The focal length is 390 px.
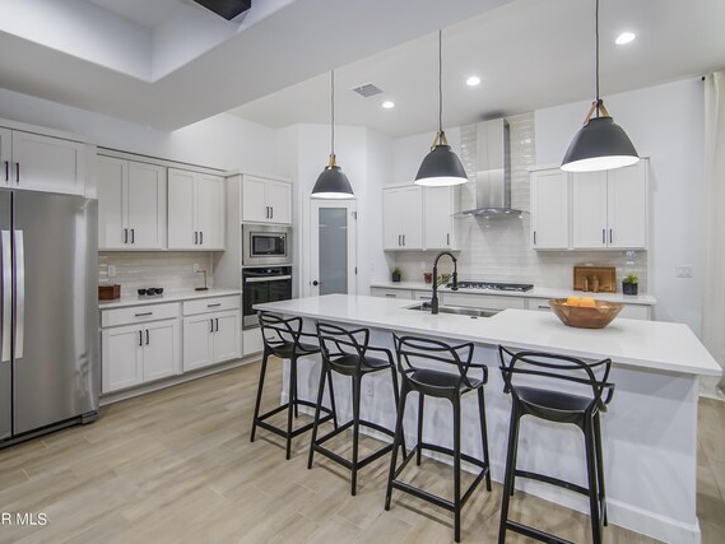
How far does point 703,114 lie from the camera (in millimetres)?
3791

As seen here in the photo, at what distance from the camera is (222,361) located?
14.7ft

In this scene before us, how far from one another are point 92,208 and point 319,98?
2551 millimetres

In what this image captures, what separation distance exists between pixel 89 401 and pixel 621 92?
19.5 feet

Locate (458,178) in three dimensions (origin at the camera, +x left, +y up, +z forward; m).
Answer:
(-0.72, 0.70, 2.91)

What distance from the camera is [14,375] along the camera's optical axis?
2835 millimetres

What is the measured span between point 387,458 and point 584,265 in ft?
10.7

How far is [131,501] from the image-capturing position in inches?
88.3

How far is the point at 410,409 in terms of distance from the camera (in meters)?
2.69

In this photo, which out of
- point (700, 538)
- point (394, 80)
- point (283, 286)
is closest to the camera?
point (700, 538)

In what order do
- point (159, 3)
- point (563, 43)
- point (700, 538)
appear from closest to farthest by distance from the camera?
1. point (700, 538)
2. point (159, 3)
3. point (563, 43)

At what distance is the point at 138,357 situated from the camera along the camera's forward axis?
376cm

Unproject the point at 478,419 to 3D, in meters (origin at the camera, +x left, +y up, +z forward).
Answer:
(-0.71, -0.90, 2.36)

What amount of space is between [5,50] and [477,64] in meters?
3.55

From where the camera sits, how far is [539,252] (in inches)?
186

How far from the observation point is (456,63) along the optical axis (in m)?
3.52

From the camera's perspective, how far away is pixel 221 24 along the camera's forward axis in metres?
2.49

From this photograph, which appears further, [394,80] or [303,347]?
[394,80]

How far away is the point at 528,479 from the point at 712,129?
3.77 m

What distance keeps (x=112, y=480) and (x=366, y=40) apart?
3195 mm

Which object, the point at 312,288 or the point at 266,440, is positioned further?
the point at 312,288

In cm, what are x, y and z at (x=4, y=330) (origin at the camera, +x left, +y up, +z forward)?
(254, -42, 277)

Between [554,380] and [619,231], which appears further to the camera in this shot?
[619,231]
